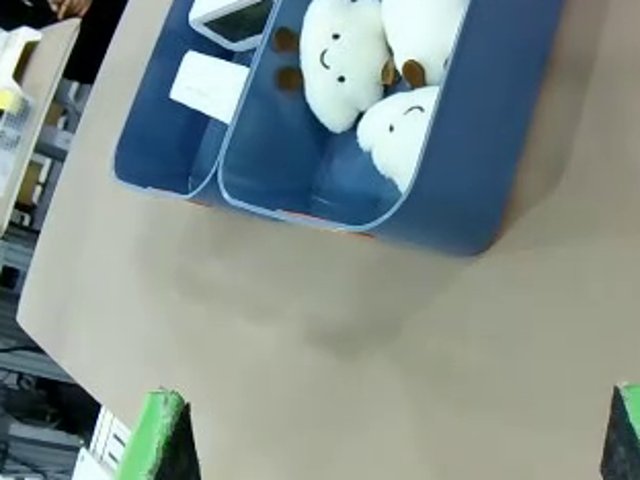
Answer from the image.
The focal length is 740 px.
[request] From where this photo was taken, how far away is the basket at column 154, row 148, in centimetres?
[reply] 71.1
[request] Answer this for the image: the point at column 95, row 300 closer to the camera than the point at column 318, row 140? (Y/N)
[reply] N
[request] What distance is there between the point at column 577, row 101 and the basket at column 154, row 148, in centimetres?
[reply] 42.3
